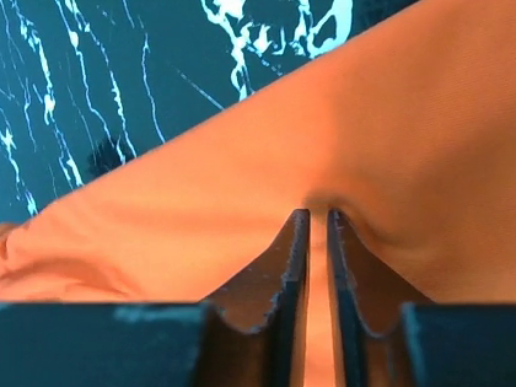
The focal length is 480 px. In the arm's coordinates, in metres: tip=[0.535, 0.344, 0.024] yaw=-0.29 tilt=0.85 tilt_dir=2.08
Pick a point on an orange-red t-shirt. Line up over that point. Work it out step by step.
Orange-red t-shirt: at (503, 107)
Going straight down, the gripper lands at: (317, 222)
Error right in the picture ≈ 0.054 m
Error up in the picture ≈ 0.043 m
Picture right, in the arm's axes = (cos(yaw), sin(yaw)) = (cos(-0.29), sin(-0.29)) = (0.958, -0.286)
Picture up, in the arm's axes = (-sin(yaw), cos(yaw)) = (0.286, 0.958)
Move = error right × picture right + error up × picture up = 0.054 × (0.958, -0.286) + 0.043 × (0.286, 0.958) = (0.064, 0.026) m
New position = tip + move = (0.535, 0.344) + (0.064, 0.026) = (0.599, 0.370) m
Distance to move = √(0.064² + 0.026²) = 0.069 m
Already lined up (within 0.02 m)? 0.069 ≥ 0.02, so no
